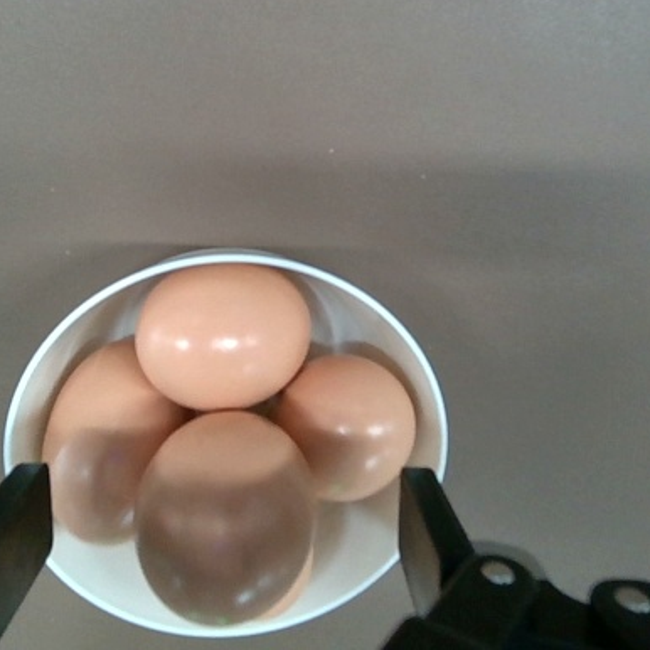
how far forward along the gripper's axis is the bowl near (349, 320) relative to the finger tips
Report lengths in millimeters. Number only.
33

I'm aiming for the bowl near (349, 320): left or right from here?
right

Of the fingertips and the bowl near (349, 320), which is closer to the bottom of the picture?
The fingertips.

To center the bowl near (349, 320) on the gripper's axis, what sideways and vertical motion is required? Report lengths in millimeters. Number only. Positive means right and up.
(33, 35)

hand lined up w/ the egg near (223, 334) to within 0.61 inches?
No.

